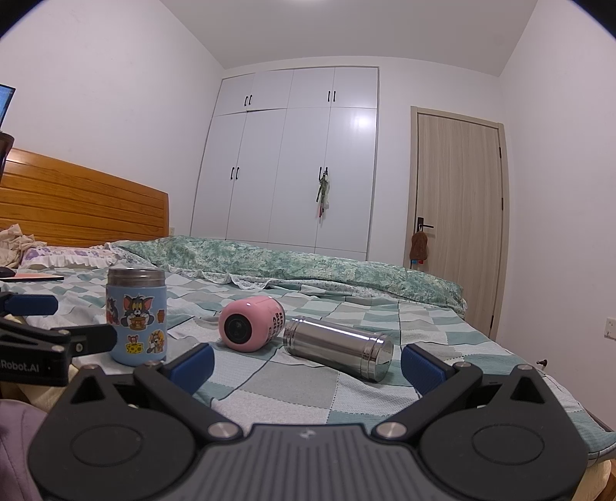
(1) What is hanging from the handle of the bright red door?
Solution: The door is light wood-coloured, not red, and a brown item hangs from its handle.
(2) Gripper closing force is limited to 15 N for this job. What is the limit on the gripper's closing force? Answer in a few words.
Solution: 15 N
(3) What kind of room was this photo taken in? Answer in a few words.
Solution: a bedroom
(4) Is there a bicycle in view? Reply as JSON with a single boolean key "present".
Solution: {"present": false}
(5) Are the camera and the pink cup located at column 251, row 323 separated by more than 0.7 feet? Answer in JSON.
Solution: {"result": true}
(6) depth check: the surface at column 101, row 205 vs the steel cup located at column 339, row 347, which is farther
Answer in JSON.
Solution: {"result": "surface at column 101, row 205"}
